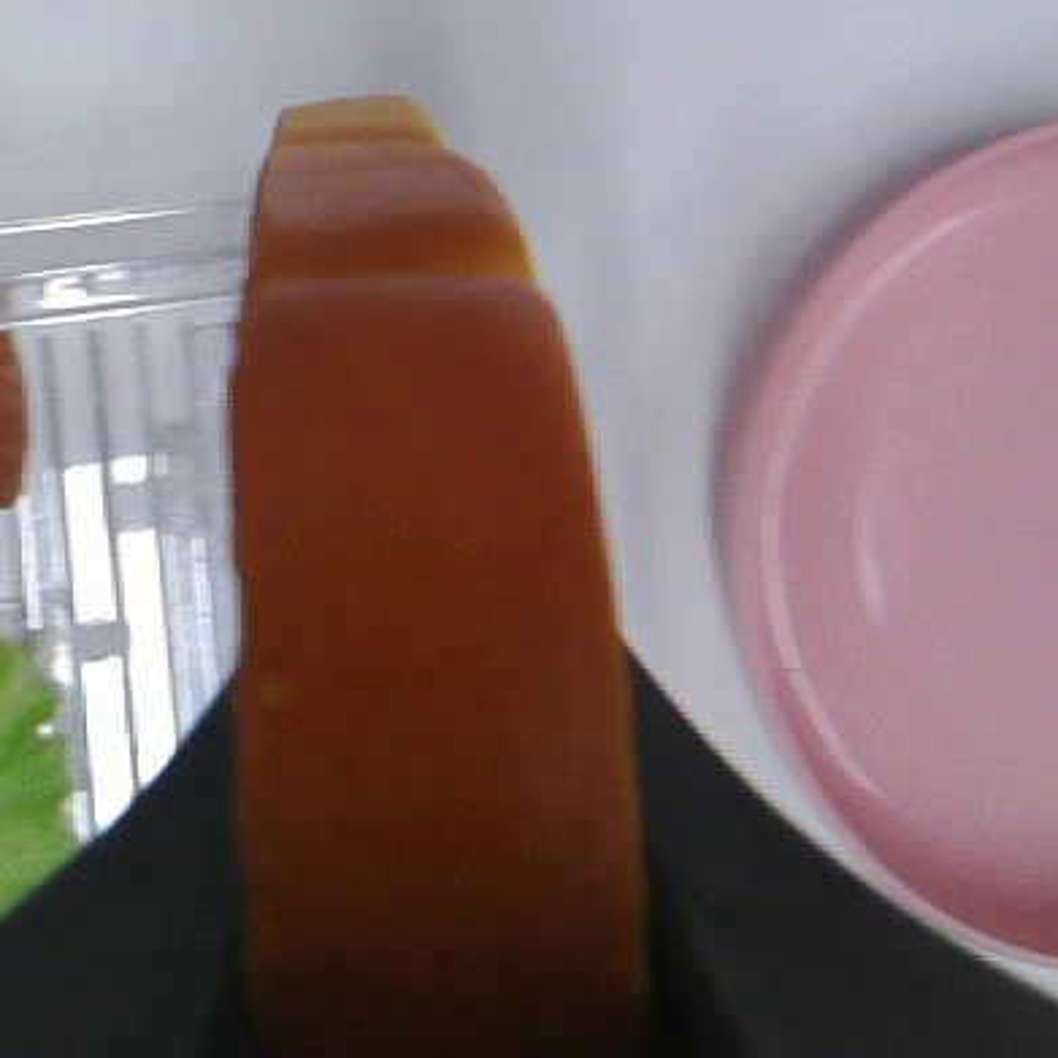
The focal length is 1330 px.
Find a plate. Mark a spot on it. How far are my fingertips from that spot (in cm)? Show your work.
Where the fingertips would meet: pixel (426, 700), depth: about 12.1 cm
Plate: pixel (1013, 450), depth: about 34.4 cm
Forward = object depth - fingertip depth = 34.4 - 12.1 = 22.3 cm
Right of the fingertips: about 15.0 cm
Down from the fingertips: about -0.6 cm
Distance = sqrt(forward^2 + right^2 + down^2) = sqrt(22.3^2 + 15.0^2 + (-0.6)^2) = 26.9 cm
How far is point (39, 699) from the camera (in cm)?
31.9
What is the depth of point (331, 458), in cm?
7.0
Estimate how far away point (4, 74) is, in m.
0.321
